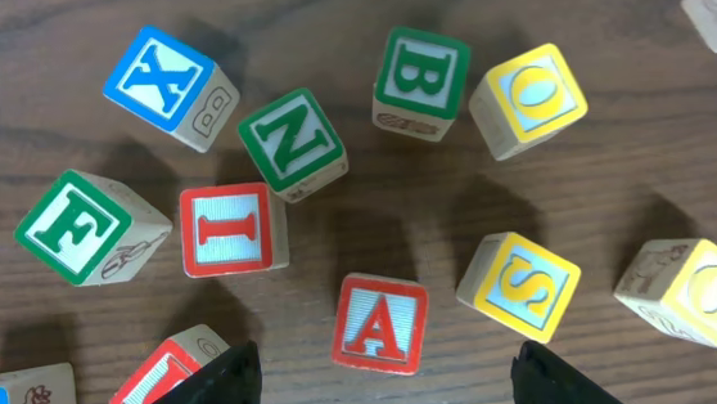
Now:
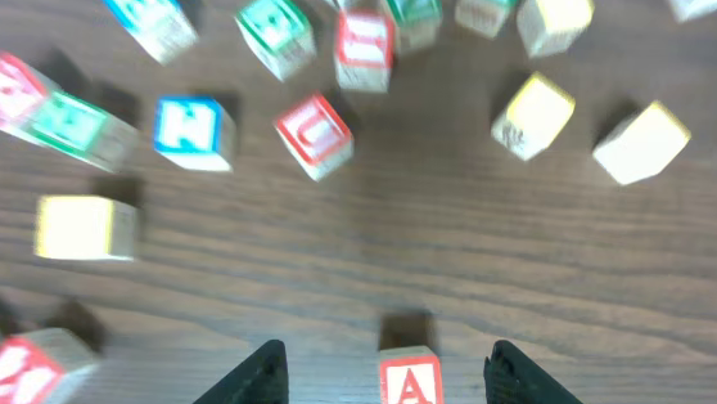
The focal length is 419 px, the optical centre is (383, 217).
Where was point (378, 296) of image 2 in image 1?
out of view
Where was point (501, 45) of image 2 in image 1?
[453, 154]
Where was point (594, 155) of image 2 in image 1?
[616, 298]
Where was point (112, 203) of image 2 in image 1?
out of view
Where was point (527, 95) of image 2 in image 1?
[502, 267]
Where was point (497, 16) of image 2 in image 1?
[436, 128]
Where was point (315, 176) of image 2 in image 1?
out of view
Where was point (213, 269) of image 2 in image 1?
out of view
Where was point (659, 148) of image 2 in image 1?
out of view
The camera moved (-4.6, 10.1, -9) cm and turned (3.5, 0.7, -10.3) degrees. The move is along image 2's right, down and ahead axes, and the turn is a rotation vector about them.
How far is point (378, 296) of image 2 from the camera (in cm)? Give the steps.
In image 1: out of view, so can't triangulate
Depth by eye: about 24.2 cm
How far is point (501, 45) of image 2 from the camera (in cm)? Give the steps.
In image 1: (453, 154)
Lens distortion: small
Corrected for the turn = (453, 154) rotated by (-3.5, -0.7, 10.3) degrees = (455, 193)
Parallax in y = 193 - 45 = 148 px
Pixels from centre = 193 - 217 = -24 px
Depth = (focal length * move down - pixels from centre * move ahead) / parallax = (419 * 10.1 - (-24) * (-9)) / 148 = (4231.9 - 216) / 148 = 4015.9 / 148 = 27.1 cm
